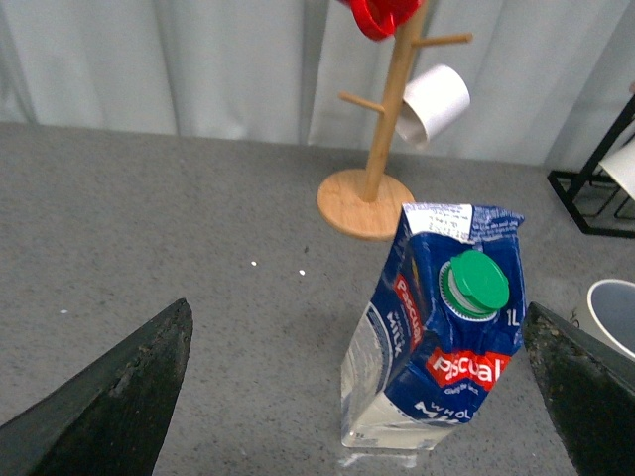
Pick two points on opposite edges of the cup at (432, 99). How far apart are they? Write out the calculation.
Real span ≈ 8.9 cm
Edge pixels: (398, 132), (458, 76)
Span in pixels = sqrt((458 - 398)^2 + (132 - 76)^2) = 82 px
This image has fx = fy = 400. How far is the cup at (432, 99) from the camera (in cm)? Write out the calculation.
Distance from the camera = focal length * real span / span in pixels = 400 * 8.9 / 82 = 43.4 cm
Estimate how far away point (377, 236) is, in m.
0.469
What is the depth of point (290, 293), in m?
0.407
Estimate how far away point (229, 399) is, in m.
0.324
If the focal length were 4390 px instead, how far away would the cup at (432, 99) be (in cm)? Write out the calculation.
Distance from the camera = focal length * real span / span in pixels = 4390 * 8.9 / 82 = 476.5 cm
